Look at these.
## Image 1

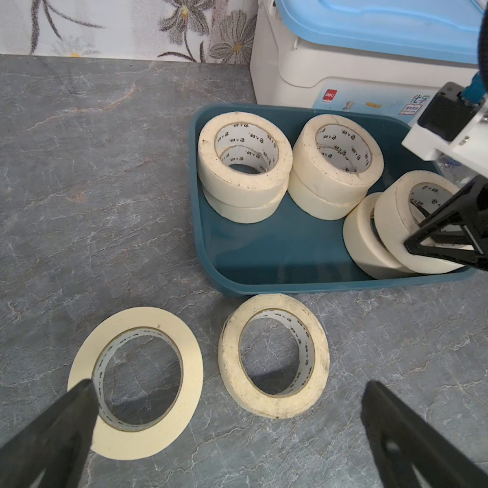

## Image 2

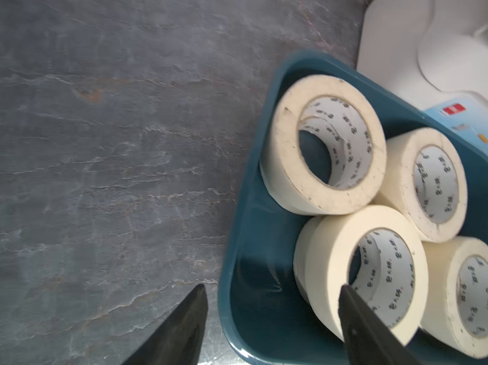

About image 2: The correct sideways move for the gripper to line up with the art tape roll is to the right.
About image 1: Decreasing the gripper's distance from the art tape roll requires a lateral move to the left.
